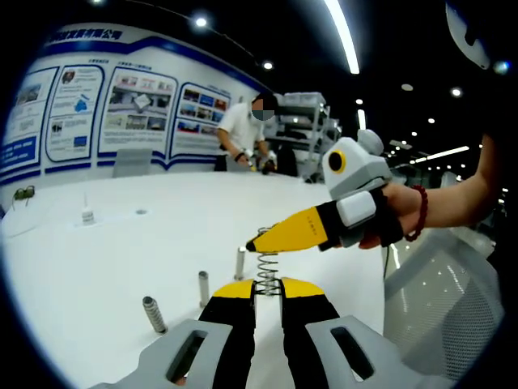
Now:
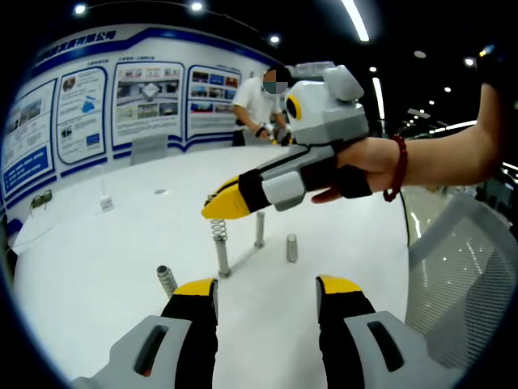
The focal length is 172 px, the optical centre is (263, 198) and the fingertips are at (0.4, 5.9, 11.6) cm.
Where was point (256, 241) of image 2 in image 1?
[235, 274]
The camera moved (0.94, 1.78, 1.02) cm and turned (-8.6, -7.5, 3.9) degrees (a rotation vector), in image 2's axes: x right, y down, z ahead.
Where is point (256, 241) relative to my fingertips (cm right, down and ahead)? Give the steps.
In image 1: (235, 274)
Lens distortion: small
Corrected for the turn = (235, 274) rotated by (8.6, 7.5, -3.9) degrees = (263, 245)
Disparity in x = 263 - 256 = 7 px, too small to triangulate
Estimated depth ≈ 26.1 cm
Right of the camera = (x - centre x) × depth / focal length = (256 - 263) × 26.1 / 172 = -1.1 cm
Down from the camera = (y - centre y) × depth / focal length = (241 - 198) × 26.1 / 172 = 6.5 cm
From the fingertips = (right, down, depth) - fingertips = (-1.1, 6.5, 26.1) - (0.4, 5.9, 11.6) = (-1.5, 0.6, 14.5) cm
Between the fingers? no
